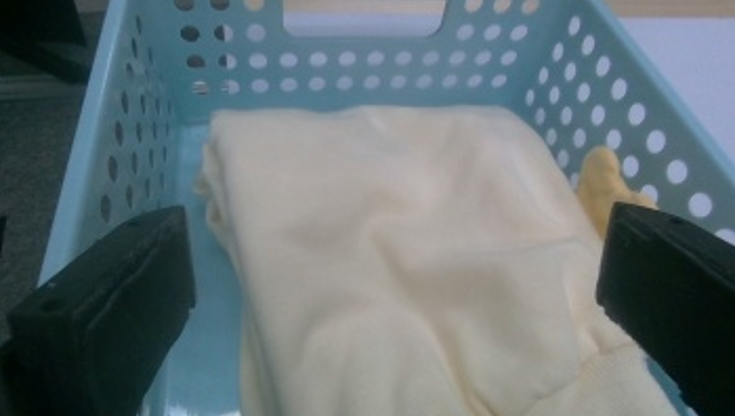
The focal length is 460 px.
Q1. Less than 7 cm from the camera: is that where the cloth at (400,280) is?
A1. no

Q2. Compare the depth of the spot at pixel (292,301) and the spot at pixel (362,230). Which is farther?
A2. the spot at pixel (362,230)

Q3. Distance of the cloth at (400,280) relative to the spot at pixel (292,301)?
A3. about 4.1 cm

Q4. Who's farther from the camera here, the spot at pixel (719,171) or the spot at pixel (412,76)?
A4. the spot at pixel (412,76)

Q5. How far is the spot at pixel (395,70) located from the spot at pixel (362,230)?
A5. about 10.5 cm

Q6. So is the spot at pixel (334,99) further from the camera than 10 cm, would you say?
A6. yes

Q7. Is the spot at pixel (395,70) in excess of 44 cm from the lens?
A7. no

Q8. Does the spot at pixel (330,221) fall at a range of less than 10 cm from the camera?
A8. no

